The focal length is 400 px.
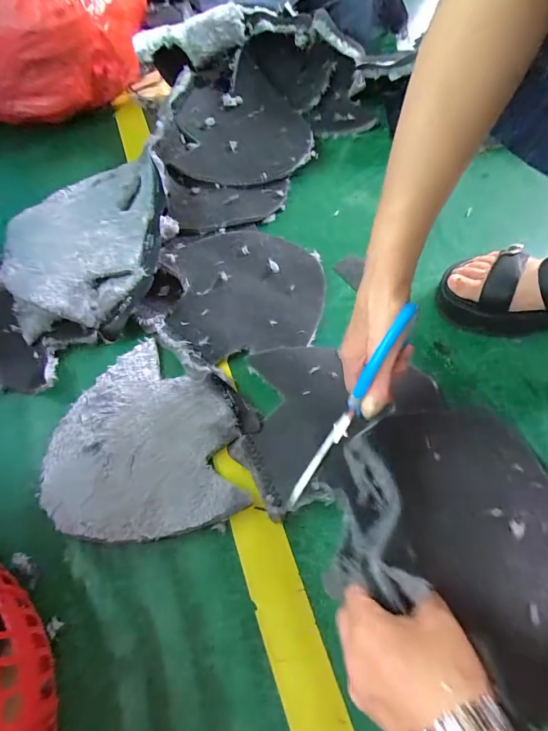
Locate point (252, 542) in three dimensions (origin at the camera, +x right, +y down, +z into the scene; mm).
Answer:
(-21, 169, 379)

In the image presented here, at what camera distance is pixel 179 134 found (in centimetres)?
57.7

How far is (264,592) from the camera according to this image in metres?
0.362

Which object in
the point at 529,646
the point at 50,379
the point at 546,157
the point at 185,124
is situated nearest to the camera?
the point at 529,646

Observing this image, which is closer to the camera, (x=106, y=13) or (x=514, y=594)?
(x=514, y=594)

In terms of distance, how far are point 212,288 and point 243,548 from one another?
0.970ft

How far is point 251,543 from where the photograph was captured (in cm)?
37.8

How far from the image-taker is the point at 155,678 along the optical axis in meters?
0.340

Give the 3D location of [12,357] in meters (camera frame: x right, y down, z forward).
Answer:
(-0.306, -0.009, 0.464)

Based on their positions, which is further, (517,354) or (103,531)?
(517,354)

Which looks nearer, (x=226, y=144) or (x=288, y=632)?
(x=288, y=632)

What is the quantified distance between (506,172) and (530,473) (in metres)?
0.407

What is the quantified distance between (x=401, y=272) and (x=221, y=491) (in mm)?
260

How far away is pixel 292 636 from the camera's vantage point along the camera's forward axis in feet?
1.140

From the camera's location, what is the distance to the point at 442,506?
0.340 meters

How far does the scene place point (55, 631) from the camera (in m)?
0.353

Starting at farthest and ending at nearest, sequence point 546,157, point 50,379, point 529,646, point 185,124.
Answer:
point 185,124 > point 50,379 > point 546,157 > point 529,646

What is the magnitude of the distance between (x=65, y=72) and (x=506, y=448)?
2.642ft

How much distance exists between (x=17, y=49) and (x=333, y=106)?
0.478 meters

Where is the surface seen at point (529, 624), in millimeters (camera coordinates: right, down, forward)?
(202, 204, 312)

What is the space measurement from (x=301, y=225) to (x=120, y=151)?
423mm

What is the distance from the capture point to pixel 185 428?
1.378 ft

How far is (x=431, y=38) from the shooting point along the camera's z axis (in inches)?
10.44
